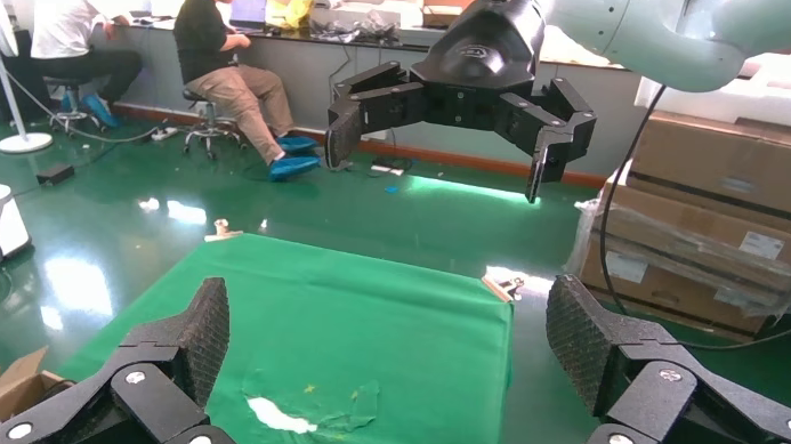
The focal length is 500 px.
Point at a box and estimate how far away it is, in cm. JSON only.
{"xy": [751, 172], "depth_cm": 159.1}
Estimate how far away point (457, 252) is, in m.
2.445
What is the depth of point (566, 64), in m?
2.821
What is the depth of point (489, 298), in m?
0.839
